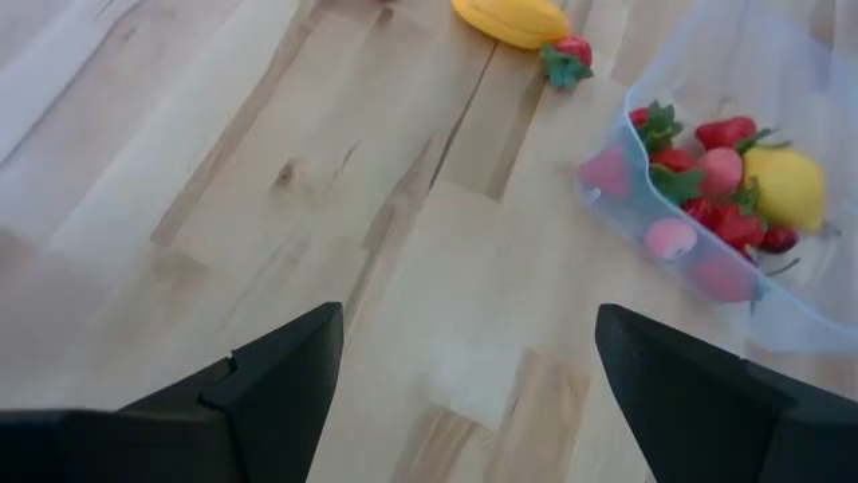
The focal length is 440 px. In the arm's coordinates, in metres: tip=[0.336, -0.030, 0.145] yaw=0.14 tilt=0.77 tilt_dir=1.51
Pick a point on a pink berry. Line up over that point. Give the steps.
Pink berry: at (672, 235)
Spot straight below the gripper: (403, 379)
Gap right in the image ≈ 0.149 m
Gap up in the image ≈ 0.078 m
Image right, in the arm's axes = (cos(yaw), sin(yaw)) = (cos(0.14), sin(0.14)) = (0.990, 0.140)
Image up, in the arm's axes = (-sin(yaw), cos(yaw)) = (-0.140, 0.990)
Move = gap right × image right + gap up × image up = 0.149 × (0.990, 0.140) + 0.078 × (-0.140, 0.990) = (0.137, 0.098) m
New position = tip + move = (0.336, -0.030) + (0.137, 0.098) = (0.473, 0.068) m
Length of the move = √(0.137² + 0.098²) = 0.168 m
Lined up already (within 0.02 m)? 0.168 ≥ 0.02, so no
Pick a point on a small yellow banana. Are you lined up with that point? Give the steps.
Small yellow banana: at (526, 22)
Spot straight below the gripper: (403, 379)
Gap right in the image ≈ 0.076 m
Gap up in the image ≈ 0.242 m
Image right, in the arm's axes = (cos(yaw), sin(yaw)) = (cos(0.14), sin(0.14)) = (0.990, 0.140)
Image up, in the arm's axes = (-sin(yaw), cos(yaw)) = (-0.140, 0.990)
Move = gap right × image right + gap up × image up = 0.076 × (0.990, 0.140) + 0.242 × (-0.140, 0.990) = (0.041, 0.250) m
New position = tip + move = (0.336, -0.030) + (0.041, 0.250) = (0.377, 0.220) m
Length of the move = √(0.041² + 0.250²) = 0.253 m
Lined up (within 0.02 m)? 0.253 ≥ 0.02, so no
